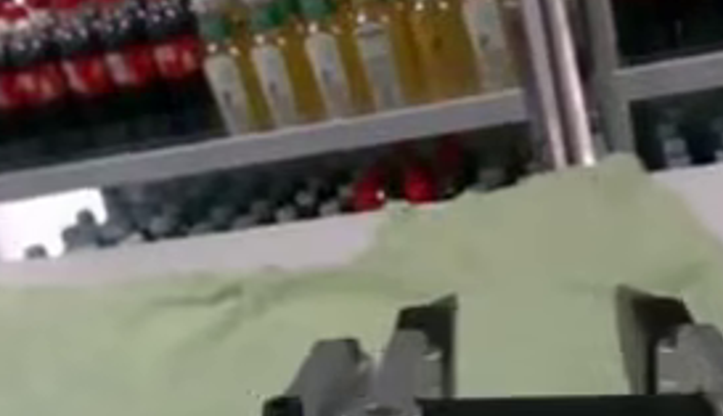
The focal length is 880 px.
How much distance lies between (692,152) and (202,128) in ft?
2.19

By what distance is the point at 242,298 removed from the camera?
1.668 feet

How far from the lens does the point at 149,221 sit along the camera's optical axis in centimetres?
145.1

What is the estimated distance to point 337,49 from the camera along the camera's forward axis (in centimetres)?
112.9

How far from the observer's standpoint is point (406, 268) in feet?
1.60

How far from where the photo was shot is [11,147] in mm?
1374

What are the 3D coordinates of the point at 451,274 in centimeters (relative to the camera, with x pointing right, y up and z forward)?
(4.9, -3.5, 47.1)

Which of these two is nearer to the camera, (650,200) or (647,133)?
(650,200)

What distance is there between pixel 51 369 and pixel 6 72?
36.01 inches

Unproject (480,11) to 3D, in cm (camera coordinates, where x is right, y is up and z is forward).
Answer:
(14.4, 23.7, 104.5)

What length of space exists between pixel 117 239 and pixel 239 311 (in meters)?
0.98

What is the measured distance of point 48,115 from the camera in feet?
4.34

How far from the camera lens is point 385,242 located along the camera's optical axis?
1.741 feet

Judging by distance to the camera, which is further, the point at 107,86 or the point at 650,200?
the point at 107,86

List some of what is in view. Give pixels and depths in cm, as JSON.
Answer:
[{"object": "fabric", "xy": [141, 398], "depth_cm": 44.5}]

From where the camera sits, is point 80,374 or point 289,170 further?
point 289,170

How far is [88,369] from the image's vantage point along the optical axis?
1.612 ft

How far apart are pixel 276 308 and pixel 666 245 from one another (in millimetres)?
208
